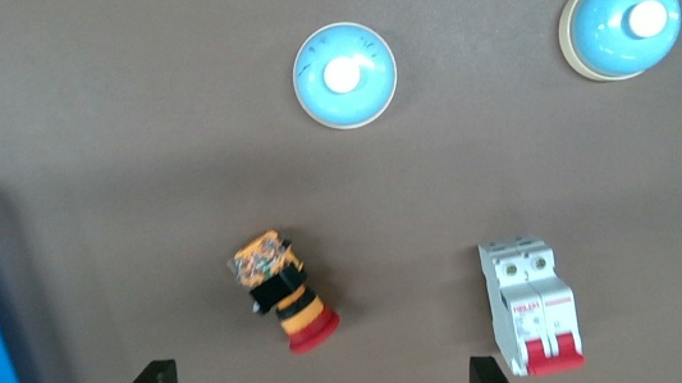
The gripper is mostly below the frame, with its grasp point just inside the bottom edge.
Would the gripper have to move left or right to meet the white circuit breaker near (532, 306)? right
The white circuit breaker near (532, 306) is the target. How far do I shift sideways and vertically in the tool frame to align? right: 11.1 centimeters; down: 2.1 centimeters
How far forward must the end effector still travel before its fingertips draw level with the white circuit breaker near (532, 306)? 11.0 centimeters
